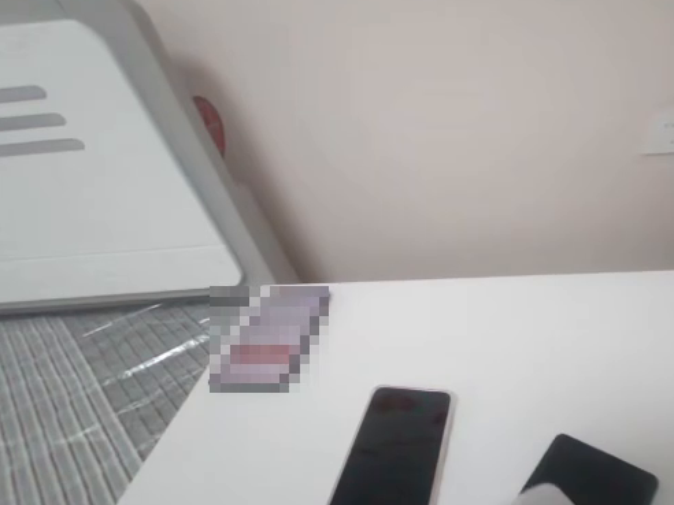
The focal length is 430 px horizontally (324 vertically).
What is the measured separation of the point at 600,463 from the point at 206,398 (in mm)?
343

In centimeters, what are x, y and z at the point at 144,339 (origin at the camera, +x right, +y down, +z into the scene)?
(-31.5, 19.9, 83.8)

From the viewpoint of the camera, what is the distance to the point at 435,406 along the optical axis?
349 mm

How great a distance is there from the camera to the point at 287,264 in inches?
35.12

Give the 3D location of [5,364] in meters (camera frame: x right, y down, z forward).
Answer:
(-0.534, 0.250, 0.873)

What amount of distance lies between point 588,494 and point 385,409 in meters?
0.17

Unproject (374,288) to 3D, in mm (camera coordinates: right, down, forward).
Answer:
(49, 60, 542)

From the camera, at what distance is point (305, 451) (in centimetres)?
34.6

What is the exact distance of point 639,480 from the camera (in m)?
0.25

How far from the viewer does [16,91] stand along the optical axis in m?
0.66

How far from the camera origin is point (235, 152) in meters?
0.80

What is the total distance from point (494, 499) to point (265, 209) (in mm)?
683

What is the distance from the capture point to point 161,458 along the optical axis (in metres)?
0.39

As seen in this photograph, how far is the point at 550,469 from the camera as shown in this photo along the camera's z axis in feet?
0.90

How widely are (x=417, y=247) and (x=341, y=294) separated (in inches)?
12.04

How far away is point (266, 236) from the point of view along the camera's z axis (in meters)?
0.86
